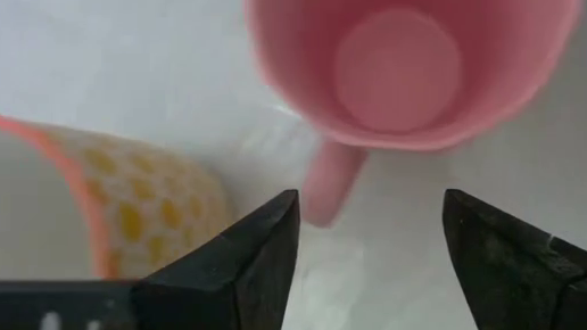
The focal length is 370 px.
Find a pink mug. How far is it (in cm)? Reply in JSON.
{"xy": [412, 30], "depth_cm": 18.2}
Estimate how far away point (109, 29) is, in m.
0.22
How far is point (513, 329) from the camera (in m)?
0.07
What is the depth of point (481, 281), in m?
0.08
